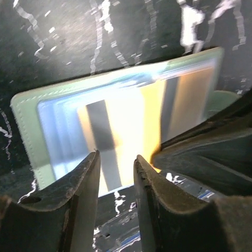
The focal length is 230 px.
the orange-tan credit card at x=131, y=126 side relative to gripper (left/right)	Right.
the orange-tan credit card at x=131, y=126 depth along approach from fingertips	0.026 m.
